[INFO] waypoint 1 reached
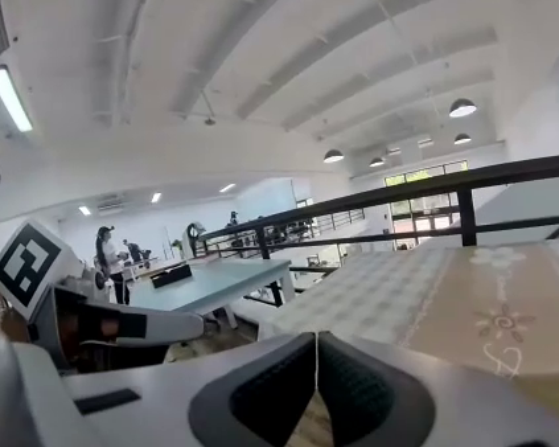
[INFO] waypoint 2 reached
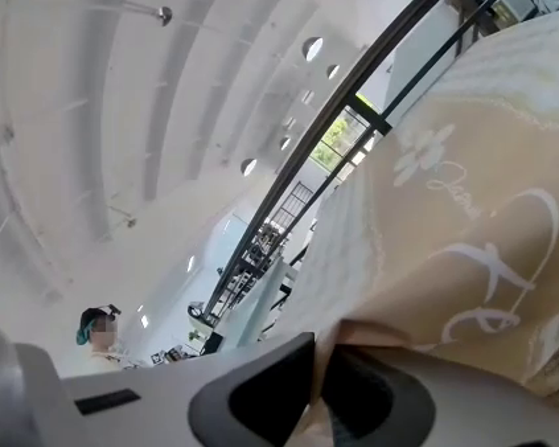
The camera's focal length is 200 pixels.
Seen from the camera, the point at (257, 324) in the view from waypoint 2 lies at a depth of 833 millimetres.
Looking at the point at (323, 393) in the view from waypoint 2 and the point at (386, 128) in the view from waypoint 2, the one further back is the point at (386, 128) in the view from waypoint 2.
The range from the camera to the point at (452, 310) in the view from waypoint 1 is 292 millimetres.
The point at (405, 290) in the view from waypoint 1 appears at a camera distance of 440 millimetres.
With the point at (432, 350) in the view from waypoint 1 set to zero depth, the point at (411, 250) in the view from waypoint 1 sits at 457 millimetres.
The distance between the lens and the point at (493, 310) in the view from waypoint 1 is 230 millimetres.
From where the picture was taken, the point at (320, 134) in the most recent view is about 743 millimetres away.
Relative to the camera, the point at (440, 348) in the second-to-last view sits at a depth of 225 millimetres.
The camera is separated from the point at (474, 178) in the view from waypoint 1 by 533 millimetres.
